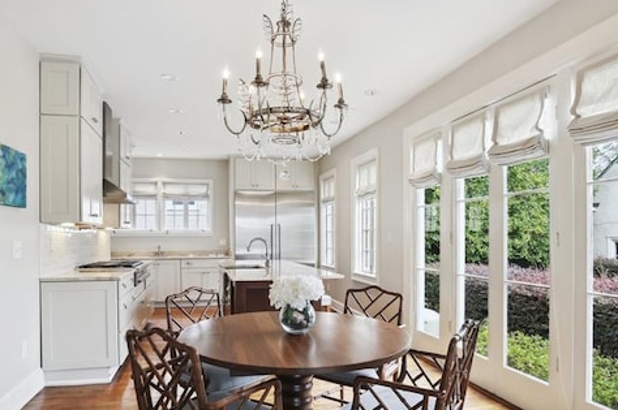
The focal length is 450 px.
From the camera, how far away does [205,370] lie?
2.45 metres

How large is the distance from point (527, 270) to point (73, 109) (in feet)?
11.9

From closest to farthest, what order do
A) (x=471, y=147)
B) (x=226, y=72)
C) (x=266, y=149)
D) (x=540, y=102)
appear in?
(x=226, y=72) < (x=540, y=102) < (x=471, y=147) < (x=266, y=149)

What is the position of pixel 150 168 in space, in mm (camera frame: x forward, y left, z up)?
(7829, 2746, 624)

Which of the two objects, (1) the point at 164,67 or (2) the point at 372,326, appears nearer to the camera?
(2) the point at 372,326

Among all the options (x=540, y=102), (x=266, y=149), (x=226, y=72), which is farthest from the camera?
(x=266, y=149)

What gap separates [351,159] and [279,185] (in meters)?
1.75

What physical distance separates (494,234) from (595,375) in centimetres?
113

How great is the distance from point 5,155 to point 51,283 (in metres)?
1.13

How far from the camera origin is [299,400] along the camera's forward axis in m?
2.21

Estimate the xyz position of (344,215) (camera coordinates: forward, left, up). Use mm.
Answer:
(6723, -532, -163)

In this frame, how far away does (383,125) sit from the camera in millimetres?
5369

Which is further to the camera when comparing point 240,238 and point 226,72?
point 240,238

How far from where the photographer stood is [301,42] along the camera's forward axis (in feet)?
10.8

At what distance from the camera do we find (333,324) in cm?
256

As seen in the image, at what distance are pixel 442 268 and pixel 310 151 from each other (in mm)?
4028

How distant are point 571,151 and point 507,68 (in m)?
0.86

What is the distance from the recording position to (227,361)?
180 cm

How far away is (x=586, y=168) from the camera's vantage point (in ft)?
8.43

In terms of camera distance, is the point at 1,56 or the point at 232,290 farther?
the point at 232,290

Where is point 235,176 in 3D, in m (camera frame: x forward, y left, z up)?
(7.62, 1.24, 0.47)

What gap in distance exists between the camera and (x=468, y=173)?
3.63m

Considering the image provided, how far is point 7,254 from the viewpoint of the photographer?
2.93m
